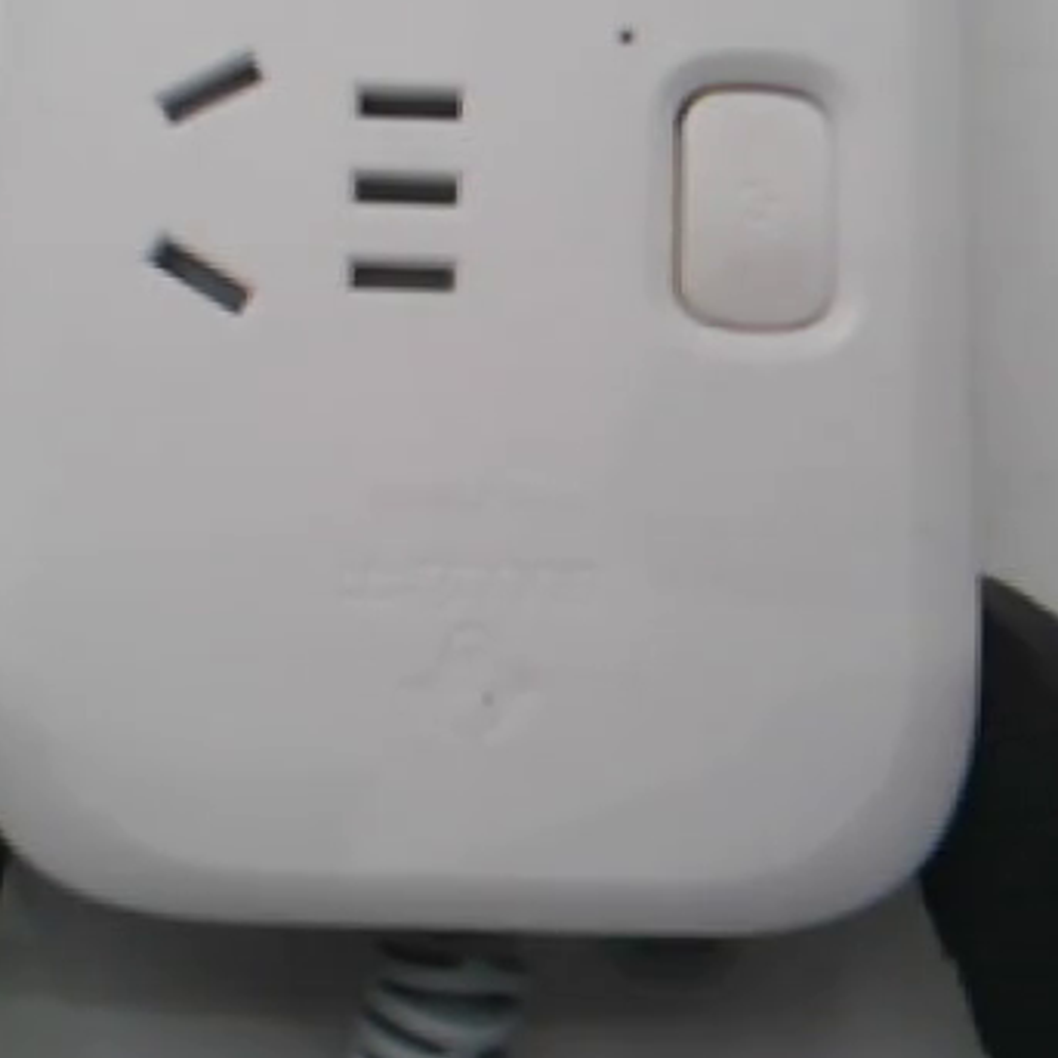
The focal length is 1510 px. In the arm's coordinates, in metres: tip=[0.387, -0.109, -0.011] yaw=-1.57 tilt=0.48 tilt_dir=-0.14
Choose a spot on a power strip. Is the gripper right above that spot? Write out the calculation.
Power strip: at (473, 448)
Where the gripper would land: (472, 752)
Gap right in the picture ≈ -0.002 m
Gap up in the picture ≈ 0.023 m
Picture right, in the arm's axes = (cos(yaw), sin(yaw)) = (cos(-1.57), sin(-1.57)) = (0.001, -1.000)
Picture up, in the arm's axes = (-sin(yaw), cos(yaw)) = (1.000, 0.001)
Move = gap right * picture right + gap up * picture up = -0.002 * (0.001, -1.000) + 0.023 * (1.000, 0.001) = (0.023, 0.002) m
Goal = tip + move = (0.387, -0.109) + (0.023, 0.002) = (0.410, -0.107) m
Distance to move = sqrt(0.023^2 + 0.002^2) = 0.023 m
Lined up (within 0.02 m)? 0.023 >= 0.02, so no
